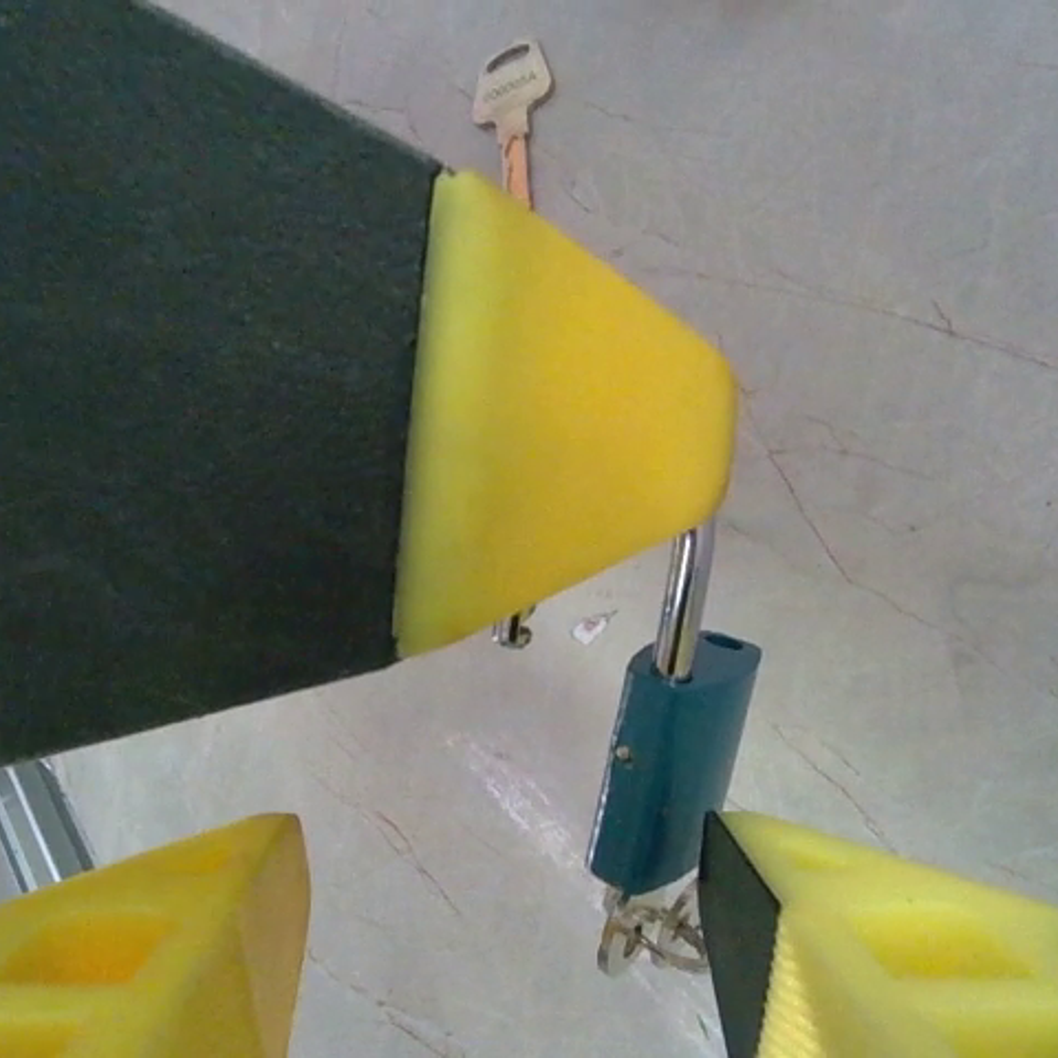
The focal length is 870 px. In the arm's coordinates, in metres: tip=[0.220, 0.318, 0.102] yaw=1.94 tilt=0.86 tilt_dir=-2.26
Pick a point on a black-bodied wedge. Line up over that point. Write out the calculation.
Black-bodied wedge: at (545, 419)
Spot straight below the gripper: (733, 814)
Error right in the image ≈ 0.022 m, ignoring height (the point only appears left of the landing spot because of the viewpoint)
Error up in the image ≈ 0.034 m
Image right, in the arm's axes = (cos(yaw), sin(yaw)) = (cos(1.94), sin(1.94)) = (-0.361, 0.933)
Image up, in the arm's axes = (-sin(yaw), cos(yaw)) = (-0.933, -0.361)
Move = error right × image right + error up × image up = 0.022 × (-0.361, 0.933) + 0.034 × (-0.933, -0.361) = (-0.040, 0.008) m
New position = tip + move = (0.220, 0.318) + (-0.040, 0.008) = (0.180, 0.326) m
Distance to move = √((-0.040)² + 0.008²) = 0.041 m
Lined up before the move (within 0.02 m)? 0.041 ≥ 0.02, so no
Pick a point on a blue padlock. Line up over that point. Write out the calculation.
Blue padlock: at (673, 761)
Spot straight below the gripper: (733, 814)
Error right in the image ≈ 0.017 m, ignoring height (the point only appears left of the landing spot because of the viewpoint)
Error up in the image ≈ 0.010 m
Image right, in the arm's axes = (cos(yaw), sin(yaw)) = (cos(1.94), sin(1.94)) = (-0.361, 0.933)
Image up, in the arm's axes = (-sin(yaw), cos(yaw)) = (-0.933, -0.361)
Move = error right × image right + error up × image up = 0.017 × (-0.361, 0.933) + 0.010 × (-0.933, -0.361) = (-0.015, 0.012) m
New position = tip + move = (0.220, 0.318) + (-0.015, 0.012) = (0.205, 0.330) m
Distance to move = √((-0.015)² + 0.012²) = 0.019 m
Lined up before the move (within 0.02 m)? 0.019 < 0.02, so yes
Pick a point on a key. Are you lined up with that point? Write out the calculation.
Key: at (512, 100)
Spot straight below the gripper: (733, 814)
Error right in the image ≈ -0.043 m
Error up in the image ≈ 0.182 m
Image right, in the arm's axes = (cos(yaw), sin(yaw)) = (cos(1.94), sin(1.94)) = (-0.361, 0.933)
Image up, in the arm's axes = (-sin(yaw), cos(yaw)) = (-0.933, -0.361)
Move = error right × image right + error up × image up = -0.043 × (-0.361, 0.933) + 0.182 × (-0.933, -0.361) = (-0.154, -0.106) m
New position = tip + move = (0.220, 0.318) + (-0.154, -0.106) = (0.066, 0.212) m
Distance to move = √((-0.154)² + (-0.106)²) = 0.187 m
Lined up (within 0.02 m)? 0.187 ≥ 0.02, so no
